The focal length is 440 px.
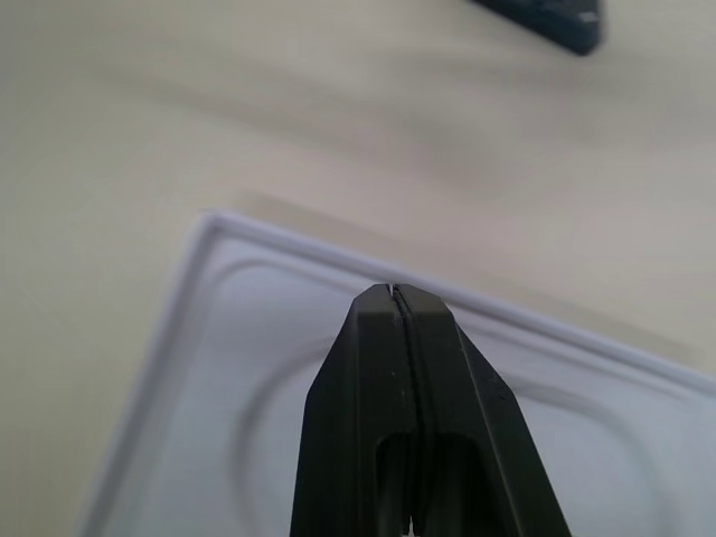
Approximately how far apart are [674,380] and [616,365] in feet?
0.068

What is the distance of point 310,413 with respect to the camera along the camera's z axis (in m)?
0.064

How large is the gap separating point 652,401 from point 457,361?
0.100 metres

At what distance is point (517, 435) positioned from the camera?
60mm

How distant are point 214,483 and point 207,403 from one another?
17mm

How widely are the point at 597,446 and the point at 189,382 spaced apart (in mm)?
110

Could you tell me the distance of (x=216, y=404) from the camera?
0.099 metres

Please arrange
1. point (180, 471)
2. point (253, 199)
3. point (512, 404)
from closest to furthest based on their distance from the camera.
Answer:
point (512, 404) < point (180, 471) < point (253, 199)

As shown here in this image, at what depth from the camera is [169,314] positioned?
107 millimetres

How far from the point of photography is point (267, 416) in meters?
0.101

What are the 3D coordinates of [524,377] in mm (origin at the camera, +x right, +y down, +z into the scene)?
(47, 30, 120)

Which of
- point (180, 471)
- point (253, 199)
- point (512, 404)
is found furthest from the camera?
point (253, 199)

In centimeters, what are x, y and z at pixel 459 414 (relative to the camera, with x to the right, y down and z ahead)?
(1.4, 2.0, 5.9)

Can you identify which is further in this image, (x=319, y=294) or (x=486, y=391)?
(x=319, y=294)

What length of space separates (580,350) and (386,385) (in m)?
0.090

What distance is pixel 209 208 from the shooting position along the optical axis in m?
0.123

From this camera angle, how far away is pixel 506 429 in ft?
0.198

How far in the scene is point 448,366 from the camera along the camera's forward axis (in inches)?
2.58

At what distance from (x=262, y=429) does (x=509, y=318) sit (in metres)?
0.073

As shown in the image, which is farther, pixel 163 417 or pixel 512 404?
pixel 163 417

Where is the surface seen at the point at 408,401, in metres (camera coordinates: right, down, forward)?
(0.008, 0.018, 0.061)

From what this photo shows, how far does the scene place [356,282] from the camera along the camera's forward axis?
0.118 metres

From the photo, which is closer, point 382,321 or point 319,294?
point 382,321
